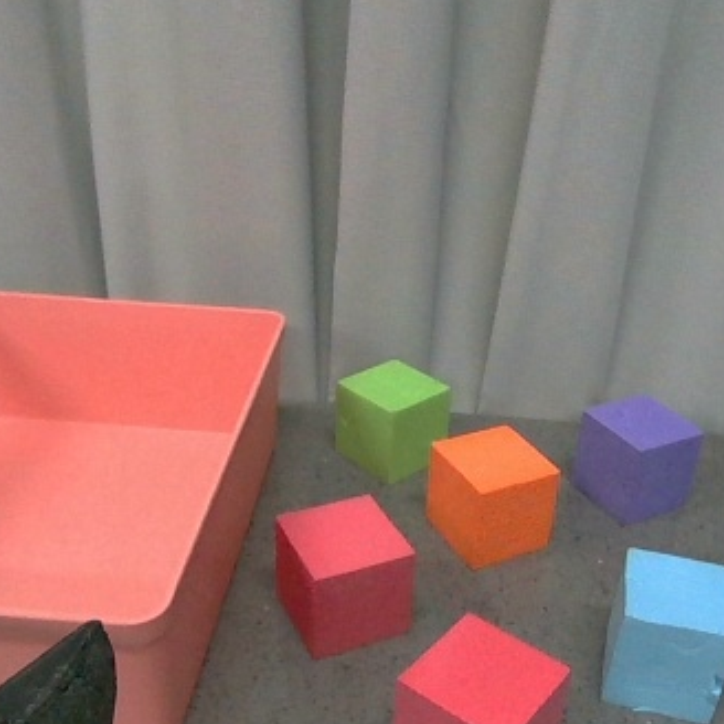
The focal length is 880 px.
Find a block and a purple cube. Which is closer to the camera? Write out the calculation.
Block: at (480, 703), depth ≈ 39.3 cm
Purple cube: at (639, 451), depth ≈ 58.2 cm
Comparison: 39.3 < 58.2
Closer to the camera: block
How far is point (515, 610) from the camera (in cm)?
53.2
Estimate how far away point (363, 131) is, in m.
0.60
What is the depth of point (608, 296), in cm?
66.4
